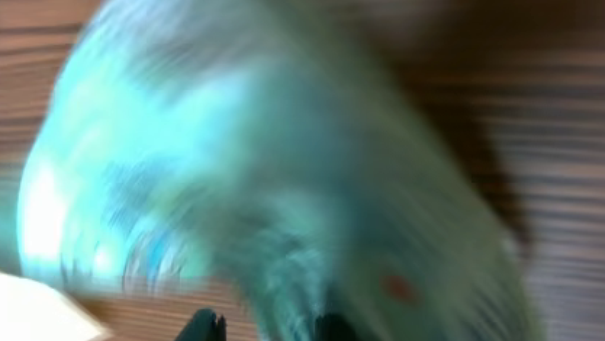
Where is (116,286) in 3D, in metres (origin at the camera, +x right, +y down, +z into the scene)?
(-0.062, 0.038, 0.153)

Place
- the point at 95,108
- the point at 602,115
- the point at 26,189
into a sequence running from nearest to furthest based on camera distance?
the point at 602,115 < the point at 95,108 < the point at 26,189

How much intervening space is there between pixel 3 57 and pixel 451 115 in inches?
4.41

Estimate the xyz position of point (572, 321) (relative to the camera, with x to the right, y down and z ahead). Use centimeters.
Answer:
(6.4, 3.6, 11.4)

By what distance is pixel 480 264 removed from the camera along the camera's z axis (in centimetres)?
10.7

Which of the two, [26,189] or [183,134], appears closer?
[183,134]

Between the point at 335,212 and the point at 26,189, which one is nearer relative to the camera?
the point at 335,212

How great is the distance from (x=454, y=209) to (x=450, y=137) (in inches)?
0.63

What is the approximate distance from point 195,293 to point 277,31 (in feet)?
0.293

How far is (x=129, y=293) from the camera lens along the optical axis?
15.5 centimetres

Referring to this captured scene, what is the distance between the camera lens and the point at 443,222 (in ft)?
0.338

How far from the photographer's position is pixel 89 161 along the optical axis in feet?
0.398

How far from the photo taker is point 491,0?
8.4 cm

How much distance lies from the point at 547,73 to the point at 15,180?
0.146m

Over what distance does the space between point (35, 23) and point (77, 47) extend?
13 millimetres

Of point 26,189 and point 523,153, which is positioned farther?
point 26,189

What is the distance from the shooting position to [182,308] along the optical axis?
0.152 meters

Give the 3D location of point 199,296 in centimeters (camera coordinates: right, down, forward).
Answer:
(-3.2, 4.0, 14.7)

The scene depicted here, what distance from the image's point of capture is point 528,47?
0.086m

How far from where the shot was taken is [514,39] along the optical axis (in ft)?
0.283

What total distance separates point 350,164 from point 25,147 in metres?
0.097

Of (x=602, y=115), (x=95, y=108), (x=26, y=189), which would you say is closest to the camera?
(x=602, y=115)

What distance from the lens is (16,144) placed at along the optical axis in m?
0.133
